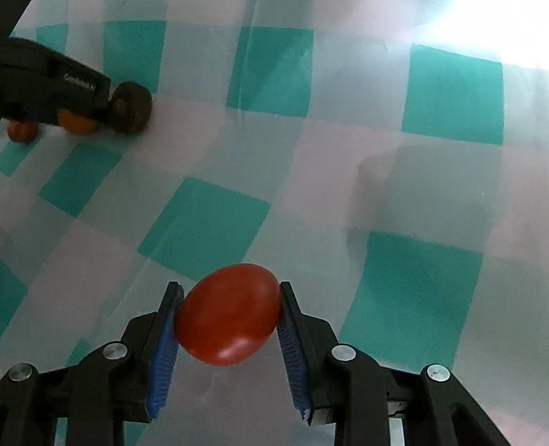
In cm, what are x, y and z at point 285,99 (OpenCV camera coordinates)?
(0.9, -7.7, 18.9)

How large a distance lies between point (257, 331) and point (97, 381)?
55 millimetres

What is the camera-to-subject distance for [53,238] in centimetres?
17.7

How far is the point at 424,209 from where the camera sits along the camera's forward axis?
13.8 centimetres

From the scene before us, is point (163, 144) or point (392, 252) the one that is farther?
point (163, 144)

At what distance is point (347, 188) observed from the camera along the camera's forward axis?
169mm

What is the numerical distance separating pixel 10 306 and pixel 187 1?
245 millimetres

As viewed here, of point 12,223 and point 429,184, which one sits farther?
point 12,223

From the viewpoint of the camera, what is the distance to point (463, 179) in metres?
0.130

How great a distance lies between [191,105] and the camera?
21.1 centimetres

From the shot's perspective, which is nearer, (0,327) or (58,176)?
(0,327)

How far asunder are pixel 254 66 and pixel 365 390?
0.614 ft

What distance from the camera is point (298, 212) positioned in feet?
0.560

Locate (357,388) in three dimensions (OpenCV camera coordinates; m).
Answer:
(0.021, 0.039, 0.066)

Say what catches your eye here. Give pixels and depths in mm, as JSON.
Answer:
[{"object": "small tomato", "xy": [21, 130], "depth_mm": 219}, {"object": "dark fruit", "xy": [131, 110], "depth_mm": 198}]

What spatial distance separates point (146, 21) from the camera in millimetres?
191

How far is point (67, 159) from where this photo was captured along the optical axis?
214 mm

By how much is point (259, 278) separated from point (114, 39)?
0.744 feet
